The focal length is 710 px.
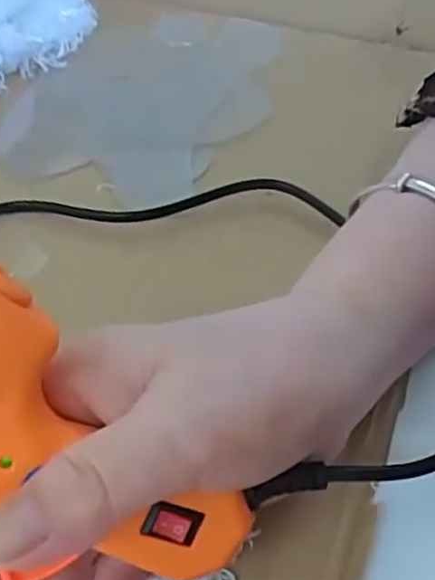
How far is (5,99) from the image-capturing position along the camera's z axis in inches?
15.91

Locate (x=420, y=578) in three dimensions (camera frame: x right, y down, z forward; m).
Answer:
(0.068, 0.097, 0.229)

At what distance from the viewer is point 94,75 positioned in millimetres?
414

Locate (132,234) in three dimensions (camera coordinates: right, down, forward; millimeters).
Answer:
(-38, -24, 324)

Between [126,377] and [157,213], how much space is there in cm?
14.9

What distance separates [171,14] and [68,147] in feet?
0.409

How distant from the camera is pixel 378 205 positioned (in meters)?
0.242

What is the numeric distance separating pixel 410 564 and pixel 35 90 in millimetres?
318

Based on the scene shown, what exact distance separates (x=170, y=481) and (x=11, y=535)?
0.038 metres

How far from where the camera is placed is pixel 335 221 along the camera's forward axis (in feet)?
1.038

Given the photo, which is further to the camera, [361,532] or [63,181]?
[63,181]

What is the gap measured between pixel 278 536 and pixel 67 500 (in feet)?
0.291

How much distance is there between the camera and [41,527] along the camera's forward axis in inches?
6.57

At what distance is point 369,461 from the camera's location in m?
0.249

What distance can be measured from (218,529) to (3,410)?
0.222 ft

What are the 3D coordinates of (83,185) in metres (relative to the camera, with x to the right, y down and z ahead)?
(-0.064, -0.050, 0.349)

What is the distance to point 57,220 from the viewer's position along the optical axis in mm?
331

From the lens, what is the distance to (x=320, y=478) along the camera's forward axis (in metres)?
0.207

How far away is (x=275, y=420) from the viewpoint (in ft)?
0.582
